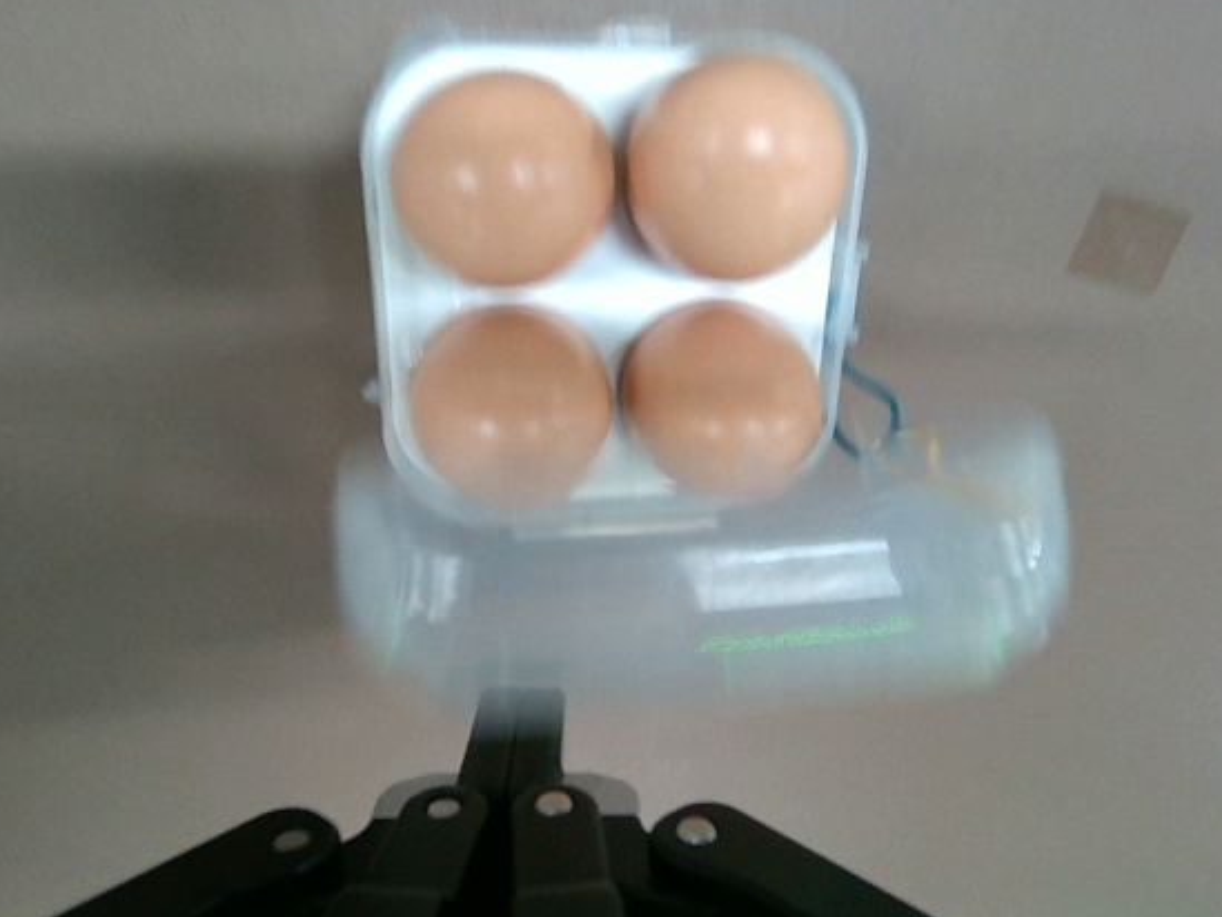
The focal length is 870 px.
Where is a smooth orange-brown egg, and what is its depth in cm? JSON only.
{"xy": [720, 392], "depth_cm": 17.6}
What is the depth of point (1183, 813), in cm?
32.5
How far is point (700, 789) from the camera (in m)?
0.284
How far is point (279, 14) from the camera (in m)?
0.181
